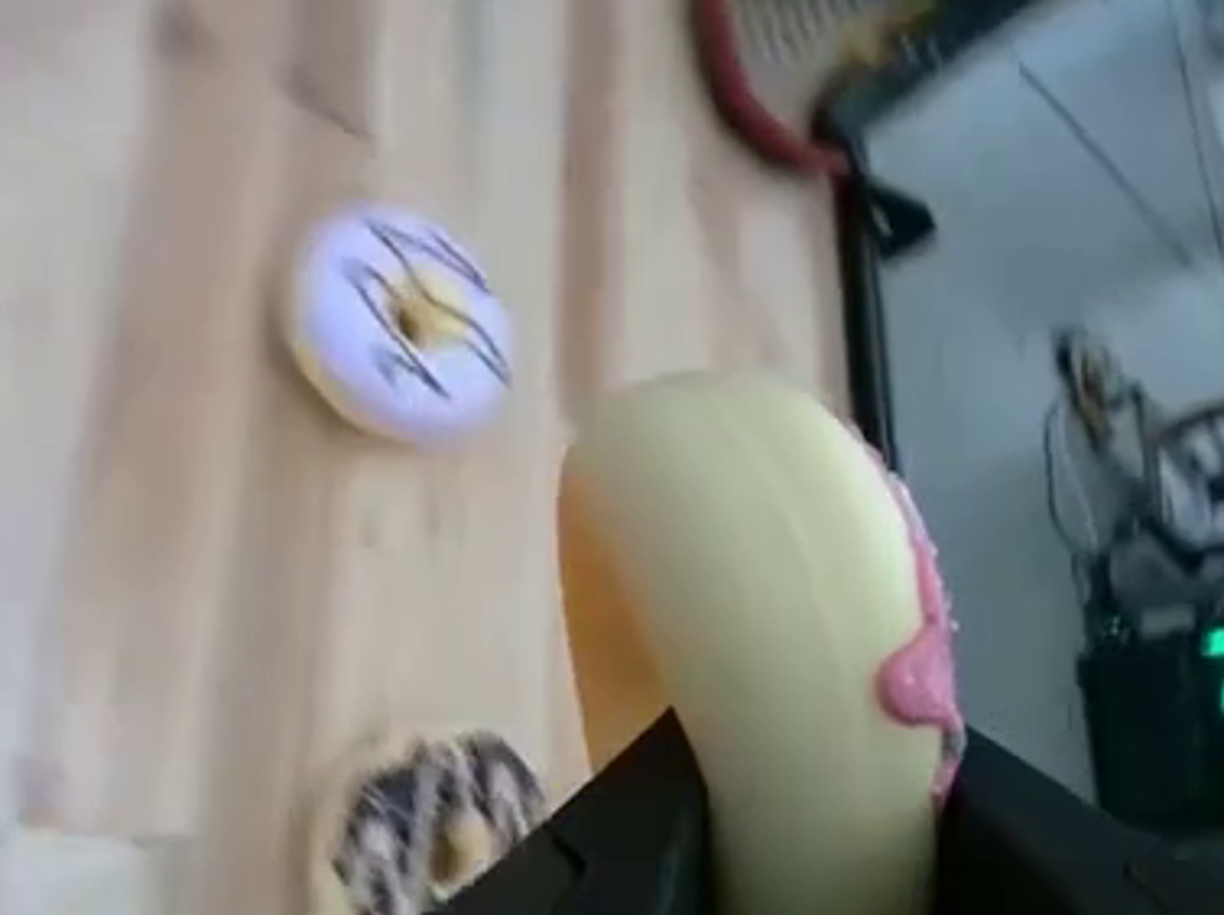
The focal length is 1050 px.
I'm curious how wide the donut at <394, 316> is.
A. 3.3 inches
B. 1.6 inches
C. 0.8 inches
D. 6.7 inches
A. 3.3 inches
